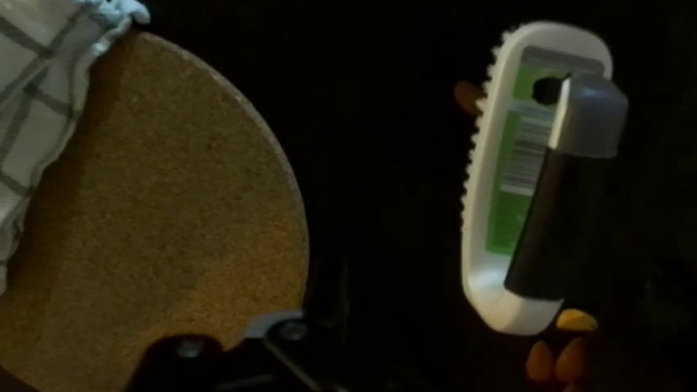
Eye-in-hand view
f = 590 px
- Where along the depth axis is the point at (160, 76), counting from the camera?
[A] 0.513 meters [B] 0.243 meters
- B
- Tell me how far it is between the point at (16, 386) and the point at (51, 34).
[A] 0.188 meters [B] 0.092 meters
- A
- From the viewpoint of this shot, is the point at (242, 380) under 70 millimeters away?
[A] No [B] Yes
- A
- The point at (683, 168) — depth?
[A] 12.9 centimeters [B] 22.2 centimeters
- B
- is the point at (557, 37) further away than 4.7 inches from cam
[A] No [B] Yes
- B
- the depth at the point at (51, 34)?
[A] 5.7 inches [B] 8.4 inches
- B
